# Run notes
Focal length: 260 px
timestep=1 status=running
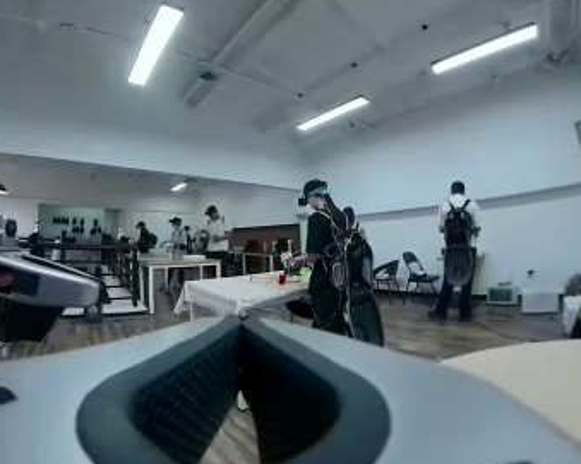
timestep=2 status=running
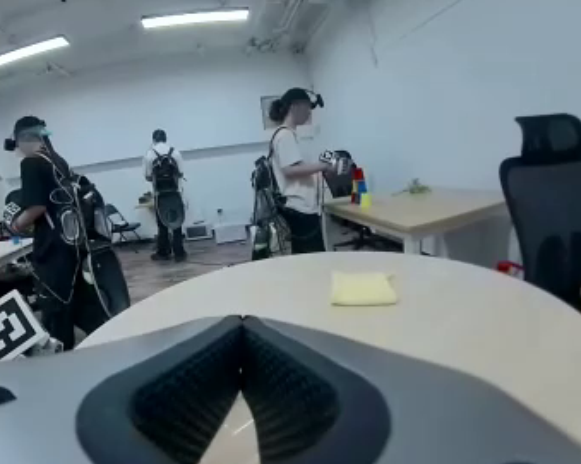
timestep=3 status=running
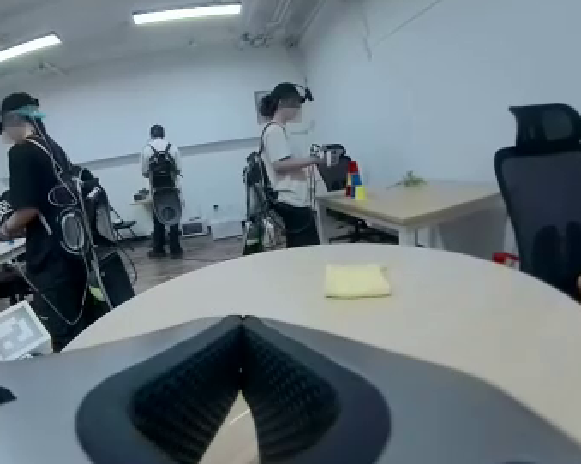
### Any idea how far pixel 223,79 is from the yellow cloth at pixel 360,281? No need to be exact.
about 3.9 m

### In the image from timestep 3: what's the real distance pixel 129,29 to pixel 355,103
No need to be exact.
about 3.2 m

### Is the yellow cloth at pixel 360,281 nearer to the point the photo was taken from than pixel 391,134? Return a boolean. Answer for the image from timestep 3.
true

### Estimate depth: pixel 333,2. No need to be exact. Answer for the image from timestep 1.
about 2.1 m

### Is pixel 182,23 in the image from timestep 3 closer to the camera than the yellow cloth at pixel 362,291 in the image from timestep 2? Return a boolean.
false

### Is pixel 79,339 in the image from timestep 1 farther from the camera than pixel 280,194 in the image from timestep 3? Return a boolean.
true

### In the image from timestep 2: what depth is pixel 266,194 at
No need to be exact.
about 1.5 m

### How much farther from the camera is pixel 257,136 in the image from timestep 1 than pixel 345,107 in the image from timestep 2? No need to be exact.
1.5 m

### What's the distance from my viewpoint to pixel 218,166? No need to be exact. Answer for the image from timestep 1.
about 4.1 m

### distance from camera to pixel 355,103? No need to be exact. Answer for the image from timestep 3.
about 2.8 m

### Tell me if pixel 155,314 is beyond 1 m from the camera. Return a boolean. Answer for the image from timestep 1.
true

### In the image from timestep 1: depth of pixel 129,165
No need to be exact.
about 3.1 m

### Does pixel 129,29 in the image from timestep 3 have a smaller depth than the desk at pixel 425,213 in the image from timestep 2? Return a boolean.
false

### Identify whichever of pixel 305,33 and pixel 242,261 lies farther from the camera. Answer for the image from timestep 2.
pixel 305,33

